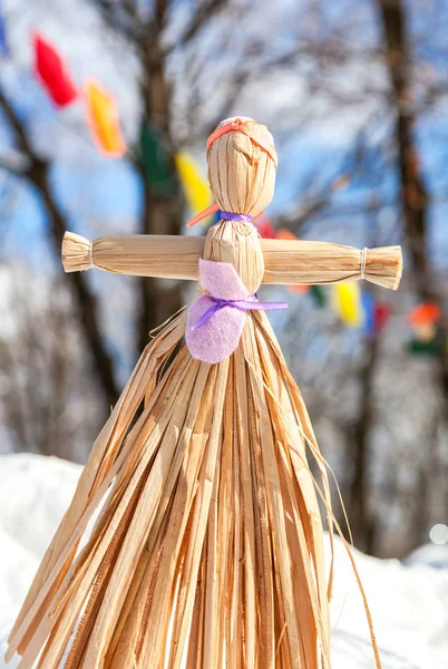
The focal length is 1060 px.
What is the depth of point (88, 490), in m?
0.532
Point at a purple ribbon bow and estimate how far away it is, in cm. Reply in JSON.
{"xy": [240, 306], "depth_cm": 51.3}
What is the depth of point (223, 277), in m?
0.507
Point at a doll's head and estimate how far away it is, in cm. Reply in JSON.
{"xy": [242, 165], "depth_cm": 50.6}
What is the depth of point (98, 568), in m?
0.509
